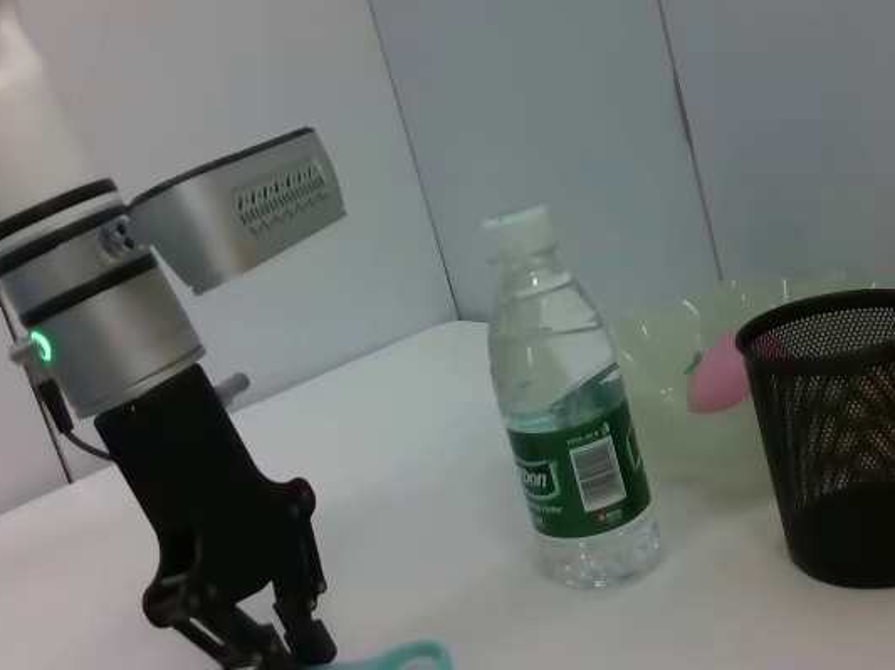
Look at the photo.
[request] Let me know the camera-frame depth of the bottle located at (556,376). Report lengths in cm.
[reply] It's roughly 45.8 centimetres from the lens.
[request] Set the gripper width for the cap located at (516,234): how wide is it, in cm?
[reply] Something like 1.9 centimetres.
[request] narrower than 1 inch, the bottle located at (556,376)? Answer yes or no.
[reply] no
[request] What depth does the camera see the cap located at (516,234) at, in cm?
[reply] Estimated at 45.4 centimetres.
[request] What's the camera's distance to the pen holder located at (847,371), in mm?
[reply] It's about 399 millimetres away.
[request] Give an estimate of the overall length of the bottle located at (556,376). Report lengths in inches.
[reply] About 7.0 inches, I think.
